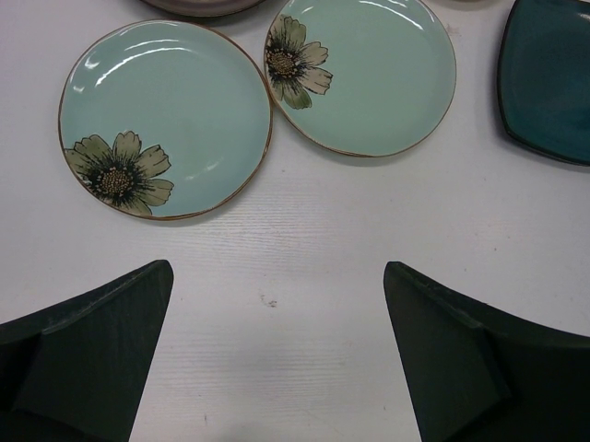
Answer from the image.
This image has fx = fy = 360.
> Pixel x=22, y=157 is how far from the camera?
33.9 centimeters
> The mint flower plate near x=370, y=74 is how far from the camera?
37.5 centimeters
> Pixel x=519, y=68 is how far from the camera?
37.3 centimeters
> Pixel x=135, y=167 is how far from the camera?
33.8 centimeters
> Pixel x=561, y=397 is how far from the camera?
5.6 centimeters
> Pixel x=216, y=407 is how far from the camera?
32.2 centimeters
